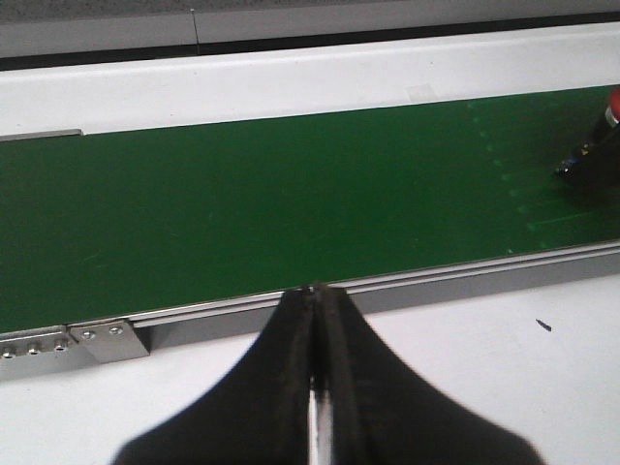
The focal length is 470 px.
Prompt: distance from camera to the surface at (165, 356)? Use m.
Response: The camera is separated from the surface at (165, 356) by 0.342 m.

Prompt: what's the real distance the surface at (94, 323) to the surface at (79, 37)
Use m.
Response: A straight line from the surface at (94, 323) to the surface at (79, 37) would be 0.325 m long.

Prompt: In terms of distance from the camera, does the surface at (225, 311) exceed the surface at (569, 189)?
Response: No

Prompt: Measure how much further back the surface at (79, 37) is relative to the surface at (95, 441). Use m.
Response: The offset in depth of the surface at (79, 37) relative to the surface at (95, 441) is 0.168 m.

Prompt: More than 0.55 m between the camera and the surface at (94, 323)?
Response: No

